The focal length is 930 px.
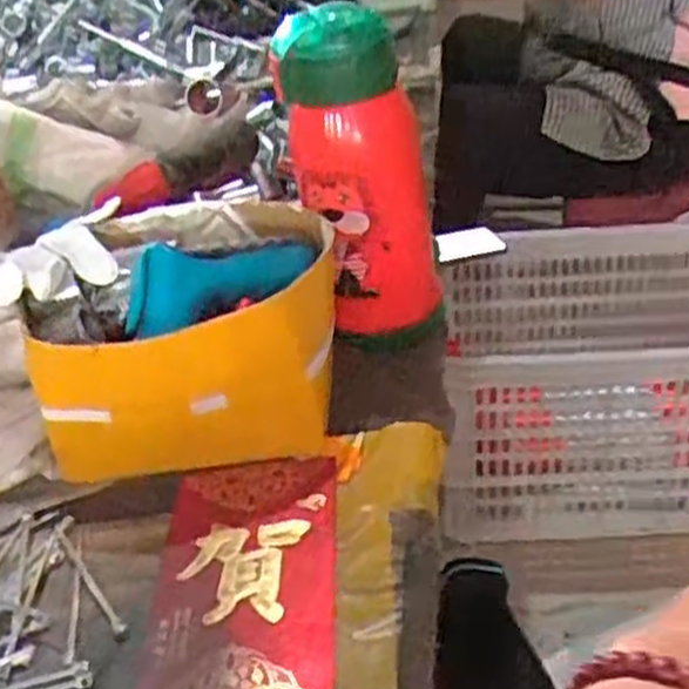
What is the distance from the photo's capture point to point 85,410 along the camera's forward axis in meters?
0.499

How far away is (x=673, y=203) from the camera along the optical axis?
1489 mm

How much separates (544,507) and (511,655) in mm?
476

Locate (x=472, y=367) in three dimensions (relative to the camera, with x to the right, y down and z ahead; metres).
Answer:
(0.150, 0.027, 1.092)

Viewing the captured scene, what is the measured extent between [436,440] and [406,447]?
17 millimetres

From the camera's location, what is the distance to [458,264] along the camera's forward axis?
137.6cm

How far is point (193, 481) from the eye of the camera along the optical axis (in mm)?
522

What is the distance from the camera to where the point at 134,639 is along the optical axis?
16.81 inches

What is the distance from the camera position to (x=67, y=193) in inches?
29.45

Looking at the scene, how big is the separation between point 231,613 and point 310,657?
48mm

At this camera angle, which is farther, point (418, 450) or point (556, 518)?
point (556, 518)

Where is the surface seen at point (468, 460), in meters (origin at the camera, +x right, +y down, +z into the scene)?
(0.159, 0.148, 1.193)

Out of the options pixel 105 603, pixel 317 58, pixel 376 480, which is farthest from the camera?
pixel 317 58

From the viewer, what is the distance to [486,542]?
1.228 metres

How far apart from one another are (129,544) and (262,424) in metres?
0.093

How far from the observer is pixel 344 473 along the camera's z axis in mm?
503

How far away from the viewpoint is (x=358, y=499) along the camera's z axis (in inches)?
19.08

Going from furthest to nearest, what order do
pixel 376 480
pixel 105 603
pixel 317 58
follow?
pixel 317 58 > pixel 376 480 > pixel 105 603

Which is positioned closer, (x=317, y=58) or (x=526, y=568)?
(x=317, y=58)

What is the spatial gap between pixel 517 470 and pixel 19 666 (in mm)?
882

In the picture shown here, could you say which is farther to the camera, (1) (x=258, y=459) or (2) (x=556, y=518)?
(2) (x=556, y=518)

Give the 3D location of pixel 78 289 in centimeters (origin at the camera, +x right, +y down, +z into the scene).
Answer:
(-15.5, -3.2, 54.2)

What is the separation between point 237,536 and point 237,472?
0.192ft
